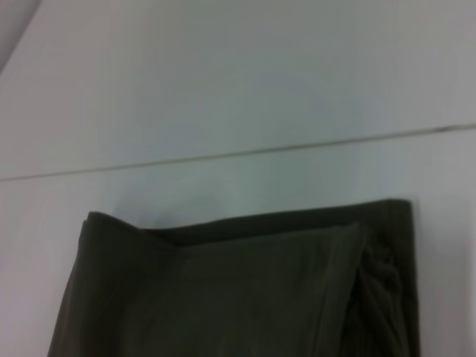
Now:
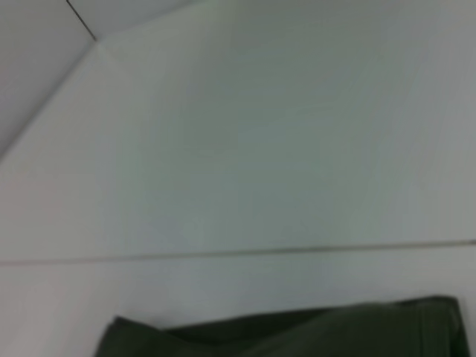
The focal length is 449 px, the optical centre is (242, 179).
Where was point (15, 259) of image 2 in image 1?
[36, 182]
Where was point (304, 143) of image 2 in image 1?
[287, 53]
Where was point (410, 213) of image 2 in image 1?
[379, 116]
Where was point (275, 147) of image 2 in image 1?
[260, 59]
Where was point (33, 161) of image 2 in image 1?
[40, 89]
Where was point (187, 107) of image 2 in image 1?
[177, 22]
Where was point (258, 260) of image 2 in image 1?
[243, 170]
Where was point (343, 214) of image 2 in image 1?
[319, 122]
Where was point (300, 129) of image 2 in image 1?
[284, 38]
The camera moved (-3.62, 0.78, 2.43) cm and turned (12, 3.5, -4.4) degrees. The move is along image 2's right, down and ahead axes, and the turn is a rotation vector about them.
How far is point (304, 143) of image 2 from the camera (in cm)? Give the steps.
In image 1: (287, 53)
Lens distortion: small
With the camera's turn undone = (287, 53) rotated by (-12, -3.5, 4.4) degrees = (264, 153)
Parallax in x = 264 - 304 = -40 px
Pixels from centre = 264 - 242 = 22 px
Depth = (focal length * move right - pixels from centre * move ahead) / parallax = (449 * (-3.62) - 22 * 2.43) / (-40) = (-1625.38 - 53.46) / (-40) = -1678.84 / (-40) = 42.0 cm
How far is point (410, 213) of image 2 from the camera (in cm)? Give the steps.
In image 1: (379, 116)
Lens distortion: small
With the camera's turn undone = (379, 116) rotated by (-12, -3.5, 4.4) degrees = (350, 220)
Parallax in x = 350 - 410 = -60 px
Pixels from centre = 350 - 242 = 108 px
Depth = (focal length * move right - pixels from centre * move ahead) / parallax = (449 * (-3.62) - 108 * 2.43) / (-60) = (-1625.38 - 262.44) / (-60) = -1887.82 / (-60) = 31.5 cm
